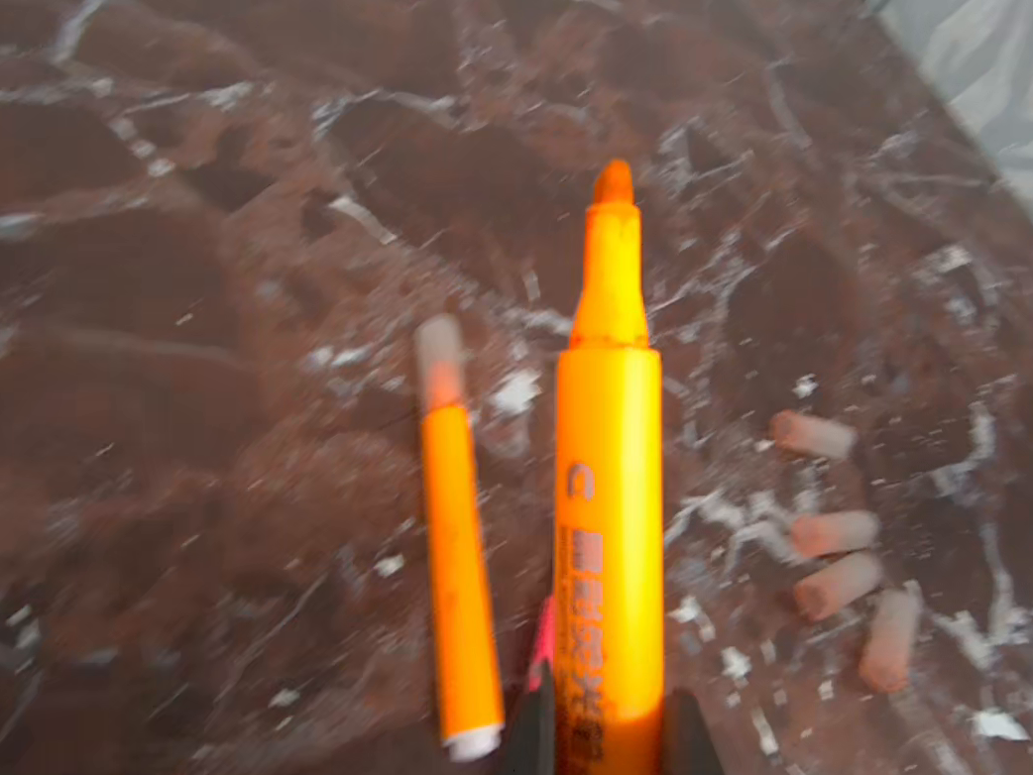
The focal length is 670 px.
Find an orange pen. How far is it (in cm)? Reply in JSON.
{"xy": [607, 367], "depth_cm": 9.0}
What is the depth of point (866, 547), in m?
0.30
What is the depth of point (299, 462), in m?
0.21
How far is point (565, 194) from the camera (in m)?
0.34
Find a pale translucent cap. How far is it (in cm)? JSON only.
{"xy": [441, 346], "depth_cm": 24.3}
